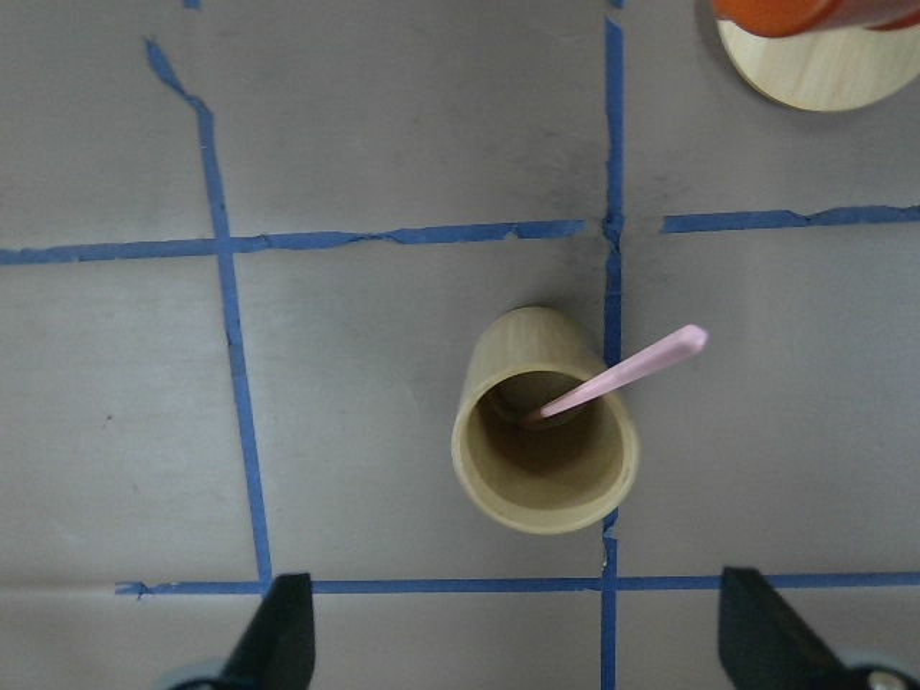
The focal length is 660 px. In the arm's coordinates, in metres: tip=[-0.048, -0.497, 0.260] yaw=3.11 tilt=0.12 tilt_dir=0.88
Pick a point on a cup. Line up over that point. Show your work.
Cup: at (551, 477)
Going straight down, the gripper lands at: (513, 359)
Offset right in the image ≈ 0.020 m
Offset up in the image ≈ -0.047 m
Image right, in the arm's axes = (cos(yaw), sin(yaw)) = (cos(3.11), sin(3.11)) = (-1.000, 0.032)
Image up, in the arm's axes = (-sin(yaw), cos(yaw)) = (-0.032, -1.000)
Move = offset right · image right + offset up · image up = 0.020 · (-1.000, 0.032) + (-0.047) · (-0.032, -1.000) = (-0.018, 0.048) m
Target = tip + move = (-0.048, -0.497) + (-0.018, 0.048) = (-0.066, -0.449) m
Distance to move = √((-0.018)² + 0.048²) = 0.051 m
Lined up already (within 0.02 m)? 0.051 ≥ 0.02, so no
